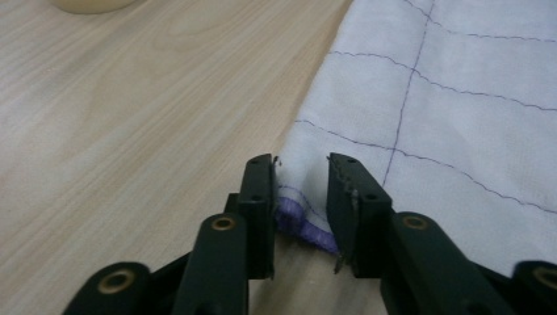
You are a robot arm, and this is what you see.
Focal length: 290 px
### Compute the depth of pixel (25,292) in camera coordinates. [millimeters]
roughly 97 mm

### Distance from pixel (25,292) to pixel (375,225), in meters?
roughly 0.12 m

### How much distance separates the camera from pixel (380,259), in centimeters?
roughly 7 cm

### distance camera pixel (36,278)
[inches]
roughly 4 in

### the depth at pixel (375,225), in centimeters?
roughly 7 cm

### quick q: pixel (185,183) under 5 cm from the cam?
no

